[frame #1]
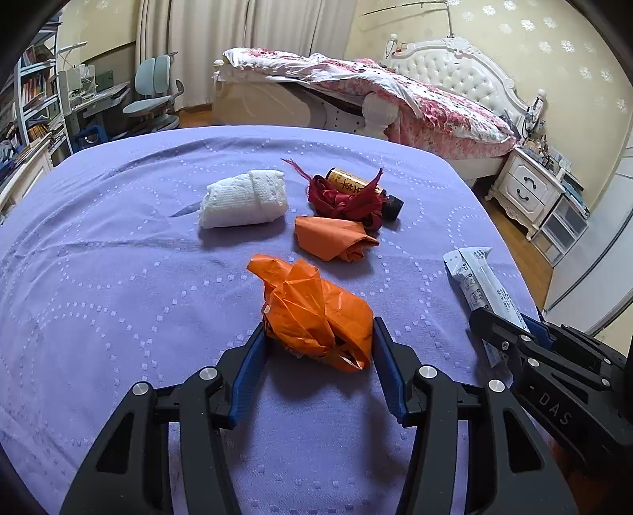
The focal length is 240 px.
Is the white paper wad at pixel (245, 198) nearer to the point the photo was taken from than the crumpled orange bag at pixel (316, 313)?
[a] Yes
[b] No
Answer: [b] No
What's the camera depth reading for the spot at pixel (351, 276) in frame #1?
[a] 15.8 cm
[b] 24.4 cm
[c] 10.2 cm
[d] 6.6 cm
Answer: [a] 15.8 cm
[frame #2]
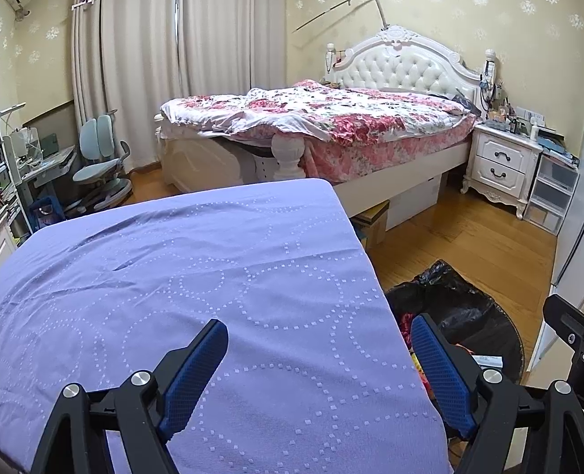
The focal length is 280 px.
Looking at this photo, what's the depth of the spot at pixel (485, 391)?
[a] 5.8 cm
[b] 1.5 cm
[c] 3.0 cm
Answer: [a] 5.8 cm
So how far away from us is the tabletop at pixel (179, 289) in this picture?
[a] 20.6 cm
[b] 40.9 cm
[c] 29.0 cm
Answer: [c] 29.0 cm
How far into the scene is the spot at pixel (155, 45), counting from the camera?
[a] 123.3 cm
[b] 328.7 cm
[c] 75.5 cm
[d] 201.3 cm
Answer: [d] 201.3 cm
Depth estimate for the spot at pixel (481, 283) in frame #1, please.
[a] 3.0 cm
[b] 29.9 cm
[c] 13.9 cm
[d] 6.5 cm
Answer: [c] 13.9 cm
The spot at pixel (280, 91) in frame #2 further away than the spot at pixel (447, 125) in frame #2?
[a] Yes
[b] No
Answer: [a] Yes
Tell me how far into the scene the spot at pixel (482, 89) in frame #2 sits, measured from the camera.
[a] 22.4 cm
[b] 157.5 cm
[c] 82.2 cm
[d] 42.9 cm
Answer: [b] 157.5 cm
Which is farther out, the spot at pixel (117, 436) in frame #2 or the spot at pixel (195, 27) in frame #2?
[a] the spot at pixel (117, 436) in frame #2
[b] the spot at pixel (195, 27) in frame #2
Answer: [b] the spot at pixel (195, 27) in frame #2
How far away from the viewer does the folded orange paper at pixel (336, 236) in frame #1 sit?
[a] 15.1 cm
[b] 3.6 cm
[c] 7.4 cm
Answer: [a] 15.1 cm
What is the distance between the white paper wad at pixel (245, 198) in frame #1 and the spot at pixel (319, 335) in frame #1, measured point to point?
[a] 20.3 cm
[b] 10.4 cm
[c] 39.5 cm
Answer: [b] 10.4 cm
